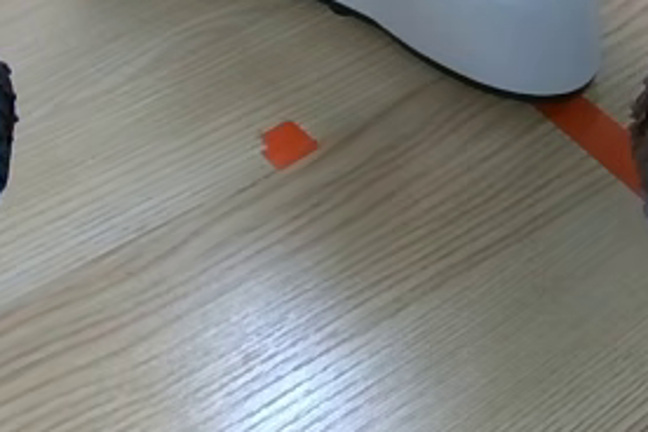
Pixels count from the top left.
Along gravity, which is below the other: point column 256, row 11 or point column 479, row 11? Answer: point column 256, row 11
